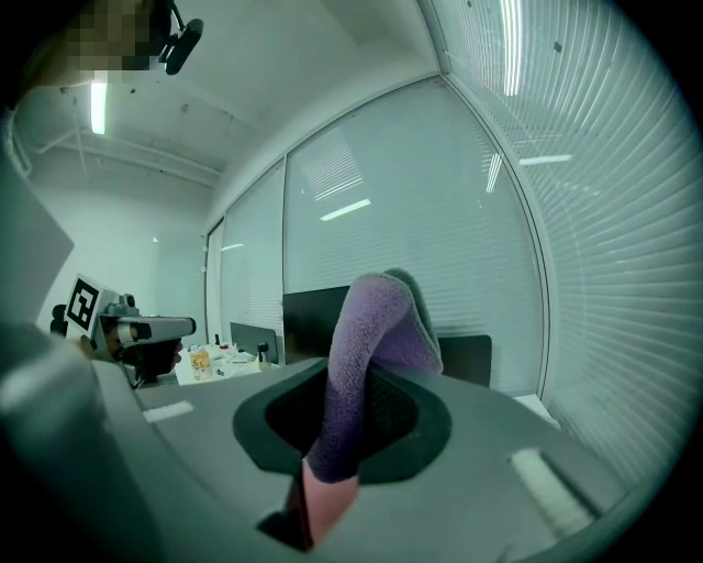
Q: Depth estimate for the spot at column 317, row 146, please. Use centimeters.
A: 104.2
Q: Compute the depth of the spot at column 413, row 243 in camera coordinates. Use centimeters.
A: 66.9
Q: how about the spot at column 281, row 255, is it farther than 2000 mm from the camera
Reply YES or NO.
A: NO
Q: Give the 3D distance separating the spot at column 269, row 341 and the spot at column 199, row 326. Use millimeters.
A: 2415
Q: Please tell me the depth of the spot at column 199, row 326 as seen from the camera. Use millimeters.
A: 2276
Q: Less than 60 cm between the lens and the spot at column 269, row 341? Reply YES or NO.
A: NO
